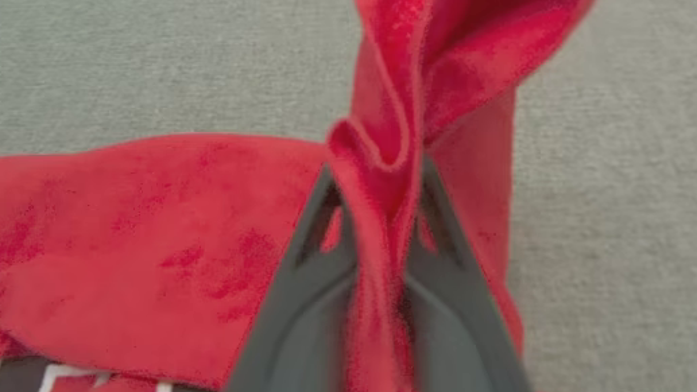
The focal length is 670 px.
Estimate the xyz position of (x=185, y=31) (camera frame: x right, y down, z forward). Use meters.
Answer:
(-0.064, -0.065, 0.257)

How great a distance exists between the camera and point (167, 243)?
16.3 cm

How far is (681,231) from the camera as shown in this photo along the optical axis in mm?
164

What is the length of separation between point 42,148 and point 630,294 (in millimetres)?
180

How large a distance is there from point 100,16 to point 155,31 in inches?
1.31

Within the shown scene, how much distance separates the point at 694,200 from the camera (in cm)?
17.0

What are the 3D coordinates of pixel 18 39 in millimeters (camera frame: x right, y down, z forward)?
(-135, -64, 270)

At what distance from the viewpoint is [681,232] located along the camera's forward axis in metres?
0.164

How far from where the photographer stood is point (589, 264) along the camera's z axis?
0.161 m

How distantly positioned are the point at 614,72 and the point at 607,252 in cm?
7.4

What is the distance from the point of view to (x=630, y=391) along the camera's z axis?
0.140m

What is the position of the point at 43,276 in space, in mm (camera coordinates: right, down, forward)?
(-72, 19, 162)

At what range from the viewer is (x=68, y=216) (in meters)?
0.172

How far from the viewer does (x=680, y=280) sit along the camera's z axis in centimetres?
15.5

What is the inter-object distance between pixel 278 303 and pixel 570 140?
0.445 feet

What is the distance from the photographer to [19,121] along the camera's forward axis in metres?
0.227

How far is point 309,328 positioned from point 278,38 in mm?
185
